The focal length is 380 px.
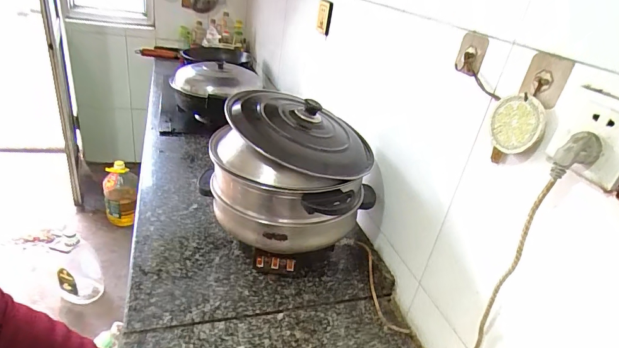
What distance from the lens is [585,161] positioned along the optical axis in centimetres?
41.8

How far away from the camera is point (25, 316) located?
0.374 m

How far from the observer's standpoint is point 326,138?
0.754 metres

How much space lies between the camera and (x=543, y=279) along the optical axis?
499 millimetres

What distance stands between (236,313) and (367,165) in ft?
1.275

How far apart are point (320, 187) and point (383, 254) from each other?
0.941ft

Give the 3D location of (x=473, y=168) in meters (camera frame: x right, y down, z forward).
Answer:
(0.258, -0.008, 0.591)

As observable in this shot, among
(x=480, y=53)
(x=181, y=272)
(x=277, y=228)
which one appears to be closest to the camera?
(x=480, y=53)

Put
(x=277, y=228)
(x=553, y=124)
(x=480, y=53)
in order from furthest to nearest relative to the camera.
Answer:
1. (x=277, y=228)
2. (x=480, y=53)
3. (x=553, y=124)

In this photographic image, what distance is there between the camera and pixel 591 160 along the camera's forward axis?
0.417m

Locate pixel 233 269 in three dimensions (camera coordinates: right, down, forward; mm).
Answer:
(-165, 207, 818)

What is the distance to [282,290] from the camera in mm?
787

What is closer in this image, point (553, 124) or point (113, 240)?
point (553, 124)

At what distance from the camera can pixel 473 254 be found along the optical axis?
0.643m

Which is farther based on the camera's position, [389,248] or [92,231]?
[92,231]

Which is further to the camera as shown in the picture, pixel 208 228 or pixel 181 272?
pixel 208 228

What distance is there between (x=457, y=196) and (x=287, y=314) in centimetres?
39.0

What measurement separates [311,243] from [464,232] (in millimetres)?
278

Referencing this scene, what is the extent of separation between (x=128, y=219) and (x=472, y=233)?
188.0 cm

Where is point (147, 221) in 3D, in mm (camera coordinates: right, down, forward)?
(-398, 118, 928)

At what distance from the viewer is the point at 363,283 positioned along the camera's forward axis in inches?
33.12

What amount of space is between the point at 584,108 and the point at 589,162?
0.208 ft

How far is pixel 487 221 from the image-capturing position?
0.608m
